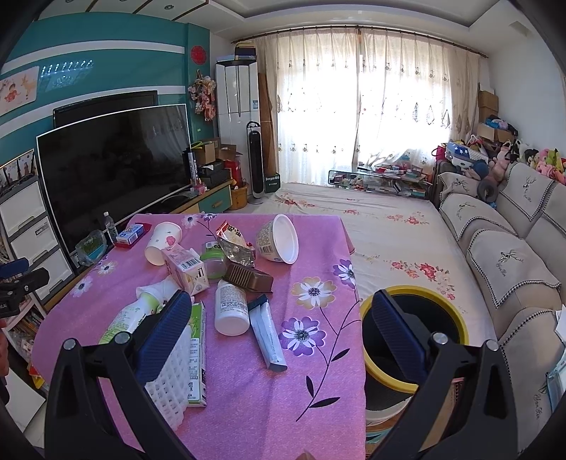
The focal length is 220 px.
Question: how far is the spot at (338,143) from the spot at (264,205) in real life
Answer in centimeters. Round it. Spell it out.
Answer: One hundred forty centimetres.

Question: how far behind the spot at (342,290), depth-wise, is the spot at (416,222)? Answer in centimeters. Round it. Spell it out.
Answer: One hundred thirty-one centimetres.

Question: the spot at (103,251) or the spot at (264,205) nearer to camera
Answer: The spot at (103,251).

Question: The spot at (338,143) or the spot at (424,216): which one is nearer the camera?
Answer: The spot at (424,216).

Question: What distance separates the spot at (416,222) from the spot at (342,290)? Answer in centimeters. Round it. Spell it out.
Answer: One hundred seventy-one centimetres.

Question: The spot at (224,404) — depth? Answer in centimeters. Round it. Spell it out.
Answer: Eighteen centimetres.

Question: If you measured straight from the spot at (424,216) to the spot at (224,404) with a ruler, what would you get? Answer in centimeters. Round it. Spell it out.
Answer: Two hundred fifteen centimetres.

